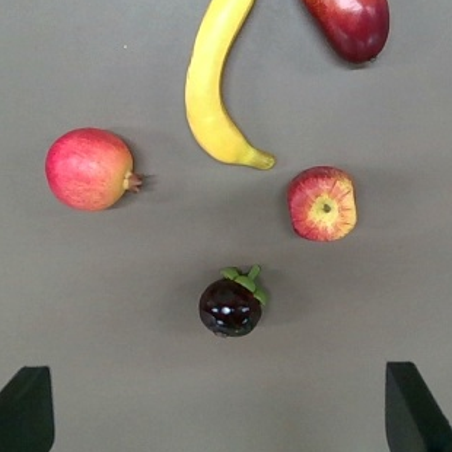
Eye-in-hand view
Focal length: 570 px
Suppose a tracker confused the two and placed the curved yellow banana at the apple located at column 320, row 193's location. In the image, is its error toward the left or right?
right

A gripper sweeps horizontally across the image from the left edge to the right edge. Which does it pass first, the apple or the curved yellow banana?
the curved yellow banana

